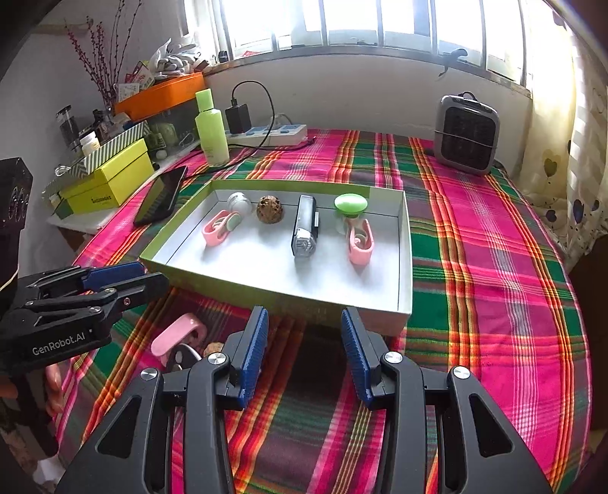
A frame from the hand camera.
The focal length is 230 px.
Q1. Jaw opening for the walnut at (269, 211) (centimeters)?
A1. 3 centimetres.

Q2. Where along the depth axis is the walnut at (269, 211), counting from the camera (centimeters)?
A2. 24 centimetres.

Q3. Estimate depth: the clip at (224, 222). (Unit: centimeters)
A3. 24 centimetres.

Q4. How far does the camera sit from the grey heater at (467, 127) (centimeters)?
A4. 27 centimetres.

